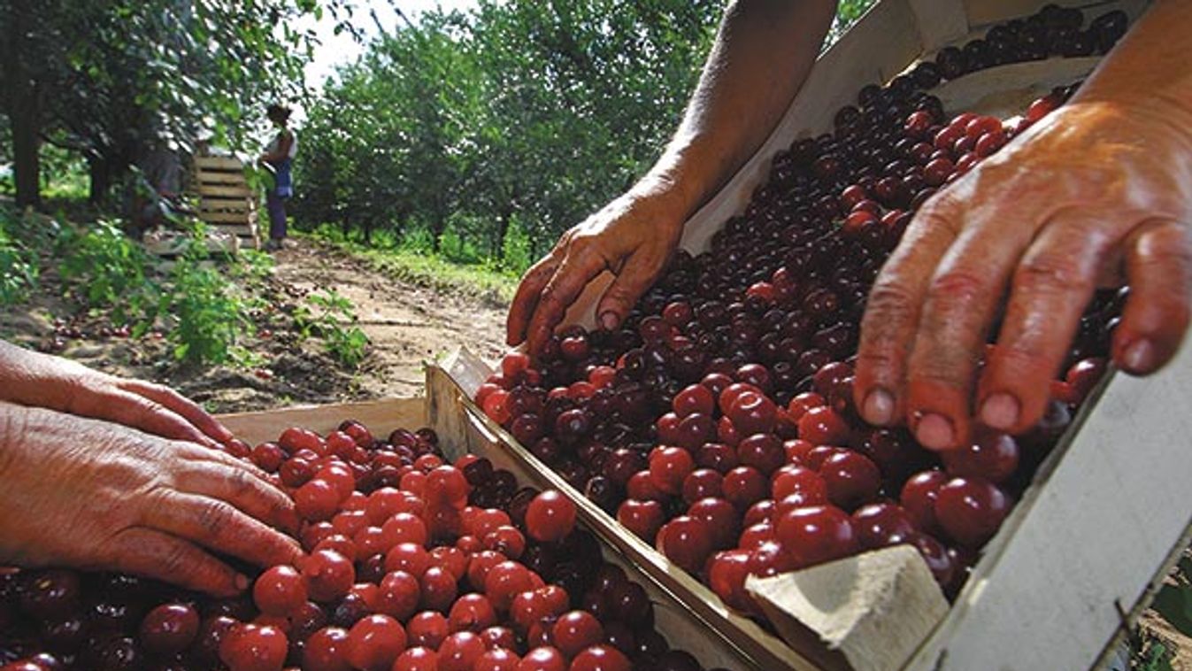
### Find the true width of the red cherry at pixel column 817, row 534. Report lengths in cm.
Approx. 2.2 cm

